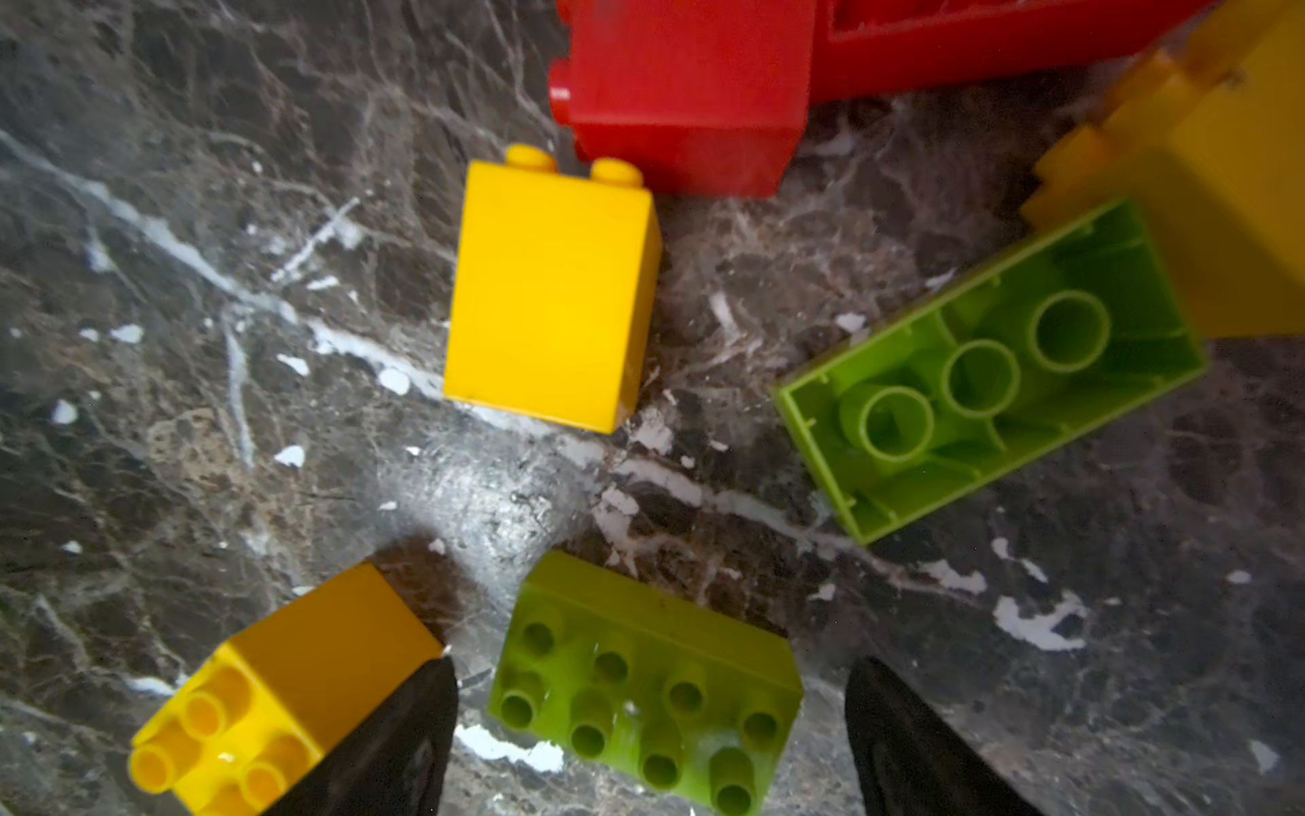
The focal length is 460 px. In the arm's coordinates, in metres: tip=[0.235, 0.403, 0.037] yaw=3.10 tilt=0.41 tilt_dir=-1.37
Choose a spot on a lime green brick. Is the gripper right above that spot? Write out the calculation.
Lime green brick: at (645, 692)
Spot straight below the gripper: (650, 677)
Offset right in the picture ≈ -0.001 m
Offset up in the picture ≈ -0.003 m
Picture right, in the arm's axes = (cos(yaw), sin(yaw)) = (cos(3.10), sin(3.10)) = (-0.999, 0.042)
Picture up, in the arm's axes = (-sin(yaw), cos(yaw)) = (-0.042, -0.999)
Move = offset right · picture right + offset up · picture up = -0.001 · (-0.999, 0.042) + (-0.003) · (-0.042, -0.999) = (0.001, 0.003) m
Goal = tip + move = (0.235, 0.403) + (0.001, 0.003) = (0.236, 0.406) m
Distance to move = √(0.001² + 0.003²) = 0.003 m
Lined up (within 0.02 m)? 0.003 < 0.02, so yes
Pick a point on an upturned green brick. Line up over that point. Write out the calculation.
Upturned green brick: at (987, 367)
Spot straight below the gripper: (650, 677)
Offset right in the picture ≈ 0.064 m
Offset up in the picture ≈ 0.061 m
Picture right, in the arm's axes = (cos(yaw), sin(yaw)) = (cos(3.10), sin(3.10)) = (-0.999, 0.042)
Picture up, in the arm's axes = (-sin(yaw), cos(yaw)) = (-0.042, -0.999)
Move = offset right · picture right + offset up · picture up = 0.064 · (-0.999, 0.042) + 0.061 · (-0.042, -0.999) = (-0.066, -0.058) m
Goal = tip + move = (0.235, 0.403) + (-0.066, -0.058) = (0.169, 0.345) m
Distance to move = √((-0.066)² + (-0.058)²) = 0.088 m
Lined up before moving (within 0.02 m)? 0.088 ≥ 0.02, so no
